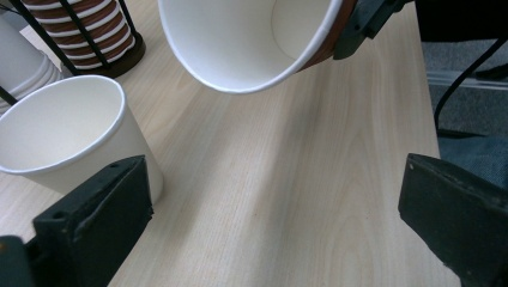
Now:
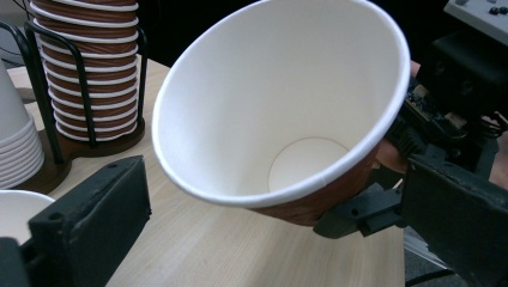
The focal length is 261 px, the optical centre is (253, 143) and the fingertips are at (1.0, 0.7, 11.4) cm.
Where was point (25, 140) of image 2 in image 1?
[50, 75]
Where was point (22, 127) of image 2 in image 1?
[40, 64]
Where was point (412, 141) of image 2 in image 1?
out of view
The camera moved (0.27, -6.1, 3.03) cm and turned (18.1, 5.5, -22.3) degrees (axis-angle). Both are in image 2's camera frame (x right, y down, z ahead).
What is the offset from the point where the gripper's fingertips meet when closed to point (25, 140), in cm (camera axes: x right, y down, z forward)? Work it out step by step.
Same point in image 1: (50, 75)
Lens distortion: small
Without the rotation = (50, 75) rotated by (-18.1, -5.5, 22.3) degrees = (52, 79)
Parallax in y = 79 - 140 = -61 px
Pixels from centre = 79 - 143 = -64 px
Depth = (focal length * move down - pixels from centre * move ahead) / parallax = (261 * (-6.1) - (-64) * 3.03) / (-61) = (-1592.1 - (-193.92)) / (-61) = -1398.18 / (-61) = 22.9 cm
Right of the camera: about -20.3 cm
Down from the camera: about -0.3 cm
Offset = (right, down, depth) - fingertips = (-20.3, -0.3, 22.9) - (1.0, 0.7, 11.4) = (-21.3, -1.0, 11.5) cm
Between the fingers? no
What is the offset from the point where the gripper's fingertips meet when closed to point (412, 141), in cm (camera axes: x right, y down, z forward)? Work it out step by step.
Same point in image 1: out of view, so can't triangulate
Estimated depth: about 15.5 cm
Right of the camera = (x - centre x) * depth / focal length = (412 - 253) * 15.5 / 261 = 9.4 cm
Down from the camera = (y - centre y) * depth / focal length = (141 - 143) * 15.5 / 261 = -0.1 cm
Offset = (right, down, depth) - fingertips = (9.4, -0.1, 15.5) - (1.0, 0.7, 11.4) = (8.4, -0.8, 4.1) cm
Between the fingers? no
